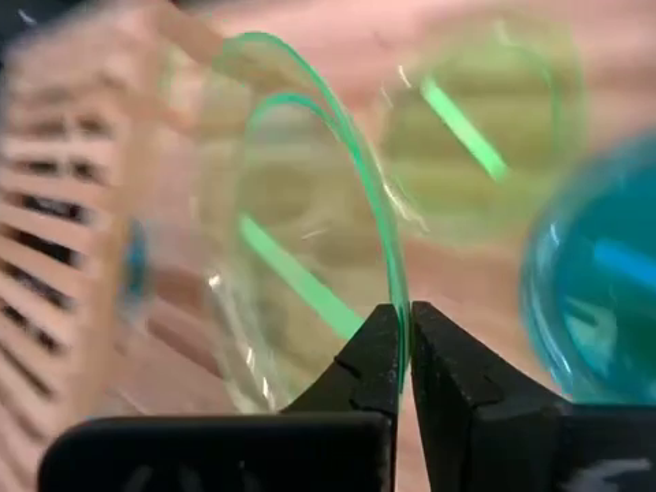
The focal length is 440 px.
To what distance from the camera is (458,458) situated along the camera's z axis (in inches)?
2.57

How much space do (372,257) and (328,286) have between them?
0.154 feet

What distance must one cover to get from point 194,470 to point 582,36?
0.310 metres

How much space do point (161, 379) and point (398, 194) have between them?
13.86 inches

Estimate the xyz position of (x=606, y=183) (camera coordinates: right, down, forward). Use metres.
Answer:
(0.156, -0.035, 0.236)

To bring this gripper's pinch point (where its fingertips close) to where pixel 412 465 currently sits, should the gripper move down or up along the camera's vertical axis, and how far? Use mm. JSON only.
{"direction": "down", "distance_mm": 128}

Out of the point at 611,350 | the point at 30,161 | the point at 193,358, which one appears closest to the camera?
the point at 611,350

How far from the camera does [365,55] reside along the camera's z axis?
374mm

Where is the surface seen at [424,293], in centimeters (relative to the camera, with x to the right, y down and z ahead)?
(6.7, 3.3, 30.4)

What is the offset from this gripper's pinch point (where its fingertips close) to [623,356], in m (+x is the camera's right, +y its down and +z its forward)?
(0.135, 0.039, 0.110)

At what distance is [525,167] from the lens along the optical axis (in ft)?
0.878

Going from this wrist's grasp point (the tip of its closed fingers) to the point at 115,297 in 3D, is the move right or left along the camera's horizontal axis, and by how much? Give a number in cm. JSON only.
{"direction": "left", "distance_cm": 13.7}

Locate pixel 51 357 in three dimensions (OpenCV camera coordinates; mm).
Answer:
(-168, 68, 284)

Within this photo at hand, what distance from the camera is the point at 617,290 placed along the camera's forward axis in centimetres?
22.5

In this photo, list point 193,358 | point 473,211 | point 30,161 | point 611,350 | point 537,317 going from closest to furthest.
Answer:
point 611,350 → point 537,317 → point 473,211 → point 30,161 → point 193,358

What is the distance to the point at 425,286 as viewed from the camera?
304 millimetres

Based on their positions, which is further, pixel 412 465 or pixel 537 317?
pixel 412 465

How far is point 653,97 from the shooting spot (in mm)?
227

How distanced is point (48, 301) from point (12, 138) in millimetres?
180

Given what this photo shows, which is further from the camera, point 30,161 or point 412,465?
point 30,161

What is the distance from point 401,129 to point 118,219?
0.205 metres

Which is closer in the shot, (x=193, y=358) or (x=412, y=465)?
(x=412, y=465)

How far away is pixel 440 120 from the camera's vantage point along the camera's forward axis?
12.37 inches

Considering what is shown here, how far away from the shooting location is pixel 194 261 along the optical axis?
1.636ft

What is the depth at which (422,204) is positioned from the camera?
0.315 m

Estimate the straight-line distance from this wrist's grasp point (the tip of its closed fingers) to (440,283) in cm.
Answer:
19.7

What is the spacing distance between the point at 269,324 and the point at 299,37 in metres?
0.276
